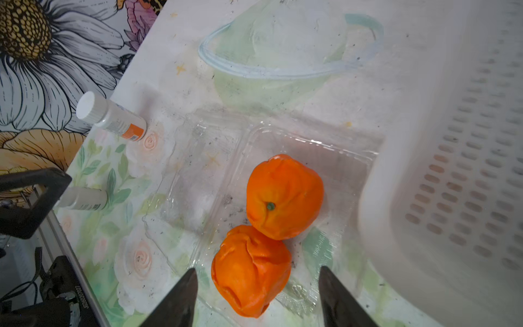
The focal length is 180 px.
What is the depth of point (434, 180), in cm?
16.6
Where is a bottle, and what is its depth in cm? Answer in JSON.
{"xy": [99, 111], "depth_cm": 25.5}
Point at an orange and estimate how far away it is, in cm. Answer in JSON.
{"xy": [284, 185], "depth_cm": 15.1}
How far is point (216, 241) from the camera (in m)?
0.23
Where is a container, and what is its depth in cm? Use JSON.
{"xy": [224, 143], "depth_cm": 25.7}
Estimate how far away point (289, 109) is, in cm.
23.3
